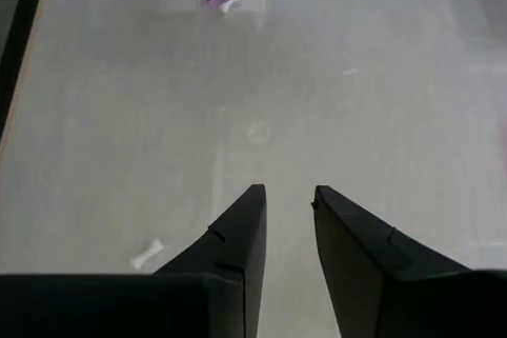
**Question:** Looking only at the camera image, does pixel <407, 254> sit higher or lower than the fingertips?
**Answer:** lower

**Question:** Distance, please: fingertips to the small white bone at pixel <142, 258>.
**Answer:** 18.0 centimeters

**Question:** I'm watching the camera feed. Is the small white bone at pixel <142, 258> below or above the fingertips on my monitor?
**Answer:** below

